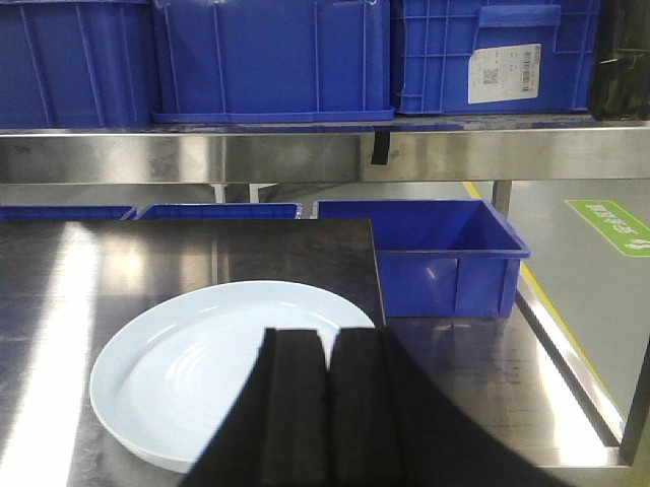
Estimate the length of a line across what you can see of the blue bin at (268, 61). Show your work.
True span ~ 33.0 cm
Edge pixels: (158, 61), (389, 61)
Span in the image = 389 - 158 = 231 px
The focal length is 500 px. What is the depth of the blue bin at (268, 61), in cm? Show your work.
Depth = focal length * true span / span in the image = 500 * 33.0 / 231 = 71.4 cm
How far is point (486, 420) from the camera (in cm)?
90.5
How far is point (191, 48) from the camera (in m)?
0.718
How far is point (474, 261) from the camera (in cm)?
115.3
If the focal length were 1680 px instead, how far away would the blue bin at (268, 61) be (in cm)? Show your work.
Depth = focal length * true span / span in the image = 1680 * 33.0 / 231 = 240.0 cm
